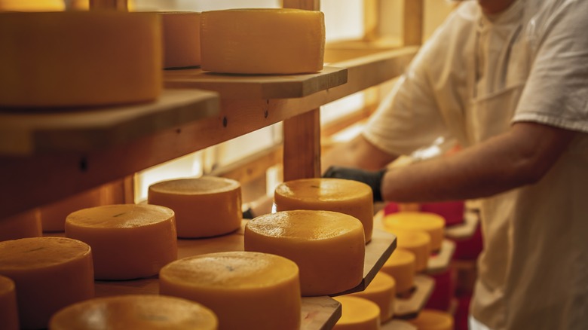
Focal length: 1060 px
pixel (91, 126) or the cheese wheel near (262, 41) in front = pixel (91, 126)
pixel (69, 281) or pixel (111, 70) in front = pixel (111, 70)
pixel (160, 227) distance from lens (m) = 1.95
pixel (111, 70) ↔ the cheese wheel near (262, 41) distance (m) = 0.42
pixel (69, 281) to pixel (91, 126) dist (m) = 0.52
